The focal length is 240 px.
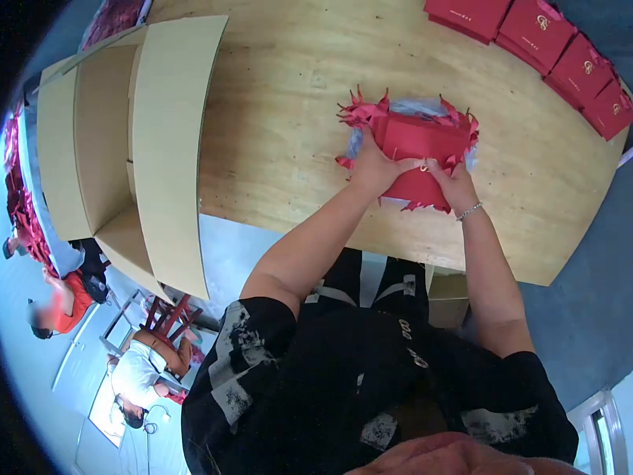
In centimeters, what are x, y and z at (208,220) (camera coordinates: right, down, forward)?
(-66.6, -10.1, 138.3)

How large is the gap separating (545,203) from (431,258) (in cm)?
38.9

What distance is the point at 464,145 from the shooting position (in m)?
0.346

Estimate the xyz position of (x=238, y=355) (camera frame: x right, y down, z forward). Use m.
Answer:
(-0.076, 0.107, 0.197)

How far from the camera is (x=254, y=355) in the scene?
200mm

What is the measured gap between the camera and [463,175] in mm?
363

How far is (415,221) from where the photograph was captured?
59.1 cm

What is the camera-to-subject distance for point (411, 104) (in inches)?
15.60

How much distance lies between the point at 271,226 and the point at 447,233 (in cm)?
48.0

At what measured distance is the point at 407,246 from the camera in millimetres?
636

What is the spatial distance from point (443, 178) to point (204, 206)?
0.651 metres

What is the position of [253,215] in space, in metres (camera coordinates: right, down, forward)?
(-0.179, -0.060, 0.665)

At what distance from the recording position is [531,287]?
2.142 feet

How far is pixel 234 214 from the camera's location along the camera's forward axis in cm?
68.5

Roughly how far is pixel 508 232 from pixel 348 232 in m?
0.503

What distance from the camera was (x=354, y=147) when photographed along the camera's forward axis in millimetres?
474
